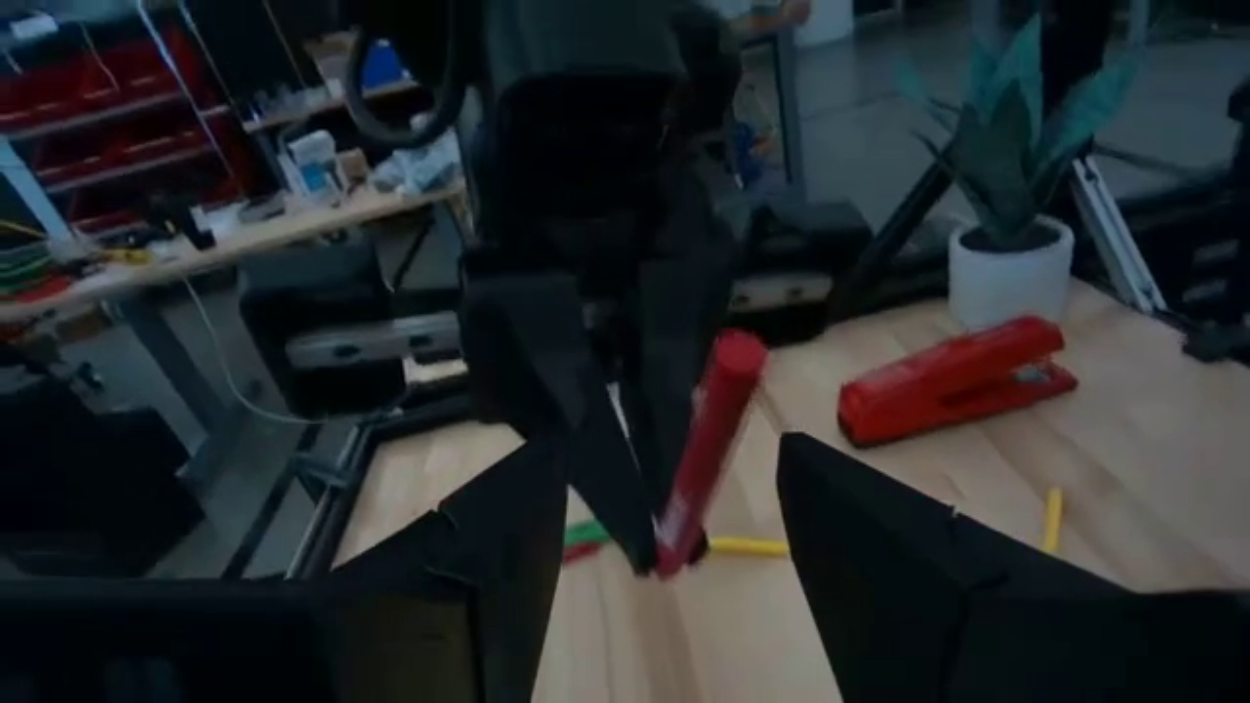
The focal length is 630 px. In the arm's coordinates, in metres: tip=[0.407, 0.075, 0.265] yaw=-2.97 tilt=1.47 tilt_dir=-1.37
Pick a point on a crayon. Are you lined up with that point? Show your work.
Crayon: at (698, 448)
Spot straight below the gripper: (687, 467)
Error right in the picture ≈ 0.003 m
Error up in the picture ≈ -0.001 m
Picture right, in the arm's axes = (cos(yaw), sin(yaw)) = (cos(-2.97), sin(-2.97)) = (-0.985, -0.171)
Picture up, in the arm's axes = (-sin(yaw), cos(yaw)) = (0.171, -0.985)
Move = error right · picture right + error up · picture up = 0.003 · (-0.985, -0.171) + (-0.001) · (0.171, -0.985) = (-0.003, 0.000) m
Target = tip + move = (0.407, 0.075) + (-0.003, 0.000) = (0.404, 0.075) m
Distance to move = √((-0.003)² + 0.000²) = 0.003 m
Lined up (within 0.02 m)? 0.003 < 0.02, so yes
